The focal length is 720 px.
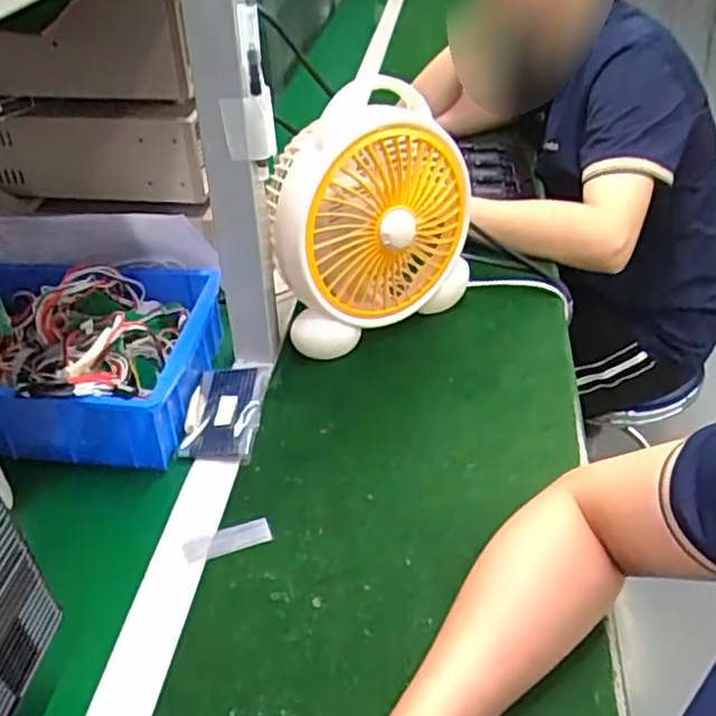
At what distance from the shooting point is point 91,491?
0.631m

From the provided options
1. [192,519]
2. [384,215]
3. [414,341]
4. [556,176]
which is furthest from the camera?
[556,176]

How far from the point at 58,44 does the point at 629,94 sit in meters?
0.639

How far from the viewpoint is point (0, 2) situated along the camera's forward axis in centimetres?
32.5

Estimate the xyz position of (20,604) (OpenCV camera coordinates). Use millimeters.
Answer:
(-192, 141, 410)

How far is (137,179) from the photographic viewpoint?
0.745 meters

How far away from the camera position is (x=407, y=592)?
0.524m

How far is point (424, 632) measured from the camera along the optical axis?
49.8 cm

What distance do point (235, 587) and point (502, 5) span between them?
0.794 metres

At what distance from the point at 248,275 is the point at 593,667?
21.44 inches

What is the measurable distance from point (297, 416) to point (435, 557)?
19.4cm

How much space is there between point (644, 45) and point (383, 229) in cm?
48.4

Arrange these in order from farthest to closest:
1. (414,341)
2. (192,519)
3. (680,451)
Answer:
(414,341)
(192,519)
(680,451)

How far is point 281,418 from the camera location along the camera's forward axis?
66.8 cm

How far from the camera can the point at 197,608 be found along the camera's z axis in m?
0.515

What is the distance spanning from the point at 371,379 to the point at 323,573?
0.225m

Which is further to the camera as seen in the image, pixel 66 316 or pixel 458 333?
pixel 458 333

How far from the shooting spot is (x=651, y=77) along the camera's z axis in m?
0.881

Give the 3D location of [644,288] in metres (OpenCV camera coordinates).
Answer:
(0.427, -0.104, 1.069)

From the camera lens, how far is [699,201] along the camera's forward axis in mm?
1018

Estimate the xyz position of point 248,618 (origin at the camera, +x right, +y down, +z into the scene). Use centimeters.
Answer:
(-7.7, 18.5, 51.1)

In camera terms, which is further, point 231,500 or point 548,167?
point 548,167

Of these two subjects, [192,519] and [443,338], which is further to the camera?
[443,338]
